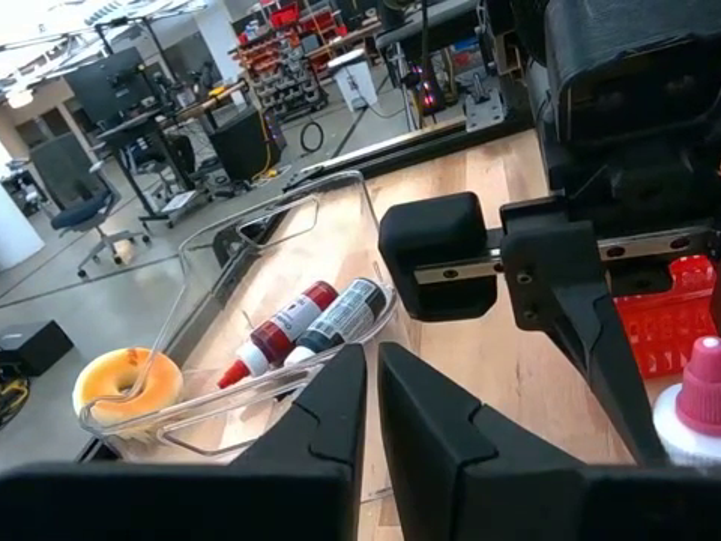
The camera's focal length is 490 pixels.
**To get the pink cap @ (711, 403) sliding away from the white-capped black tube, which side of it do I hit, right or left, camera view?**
left

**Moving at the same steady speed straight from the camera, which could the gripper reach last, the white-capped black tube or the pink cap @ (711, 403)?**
the white-capped black tube

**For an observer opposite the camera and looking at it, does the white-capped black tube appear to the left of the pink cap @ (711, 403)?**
no

